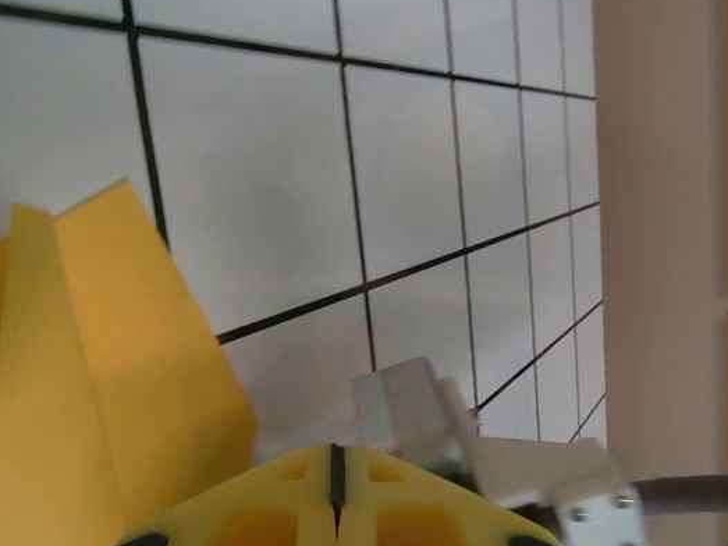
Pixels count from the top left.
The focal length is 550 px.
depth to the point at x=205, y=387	0.181 metres
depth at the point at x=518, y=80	0.394 metres
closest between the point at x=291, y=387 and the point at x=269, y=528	The point at x=269, y=528
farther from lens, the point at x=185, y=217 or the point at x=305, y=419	The point at x=305, y=419
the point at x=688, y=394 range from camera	0.597 metres
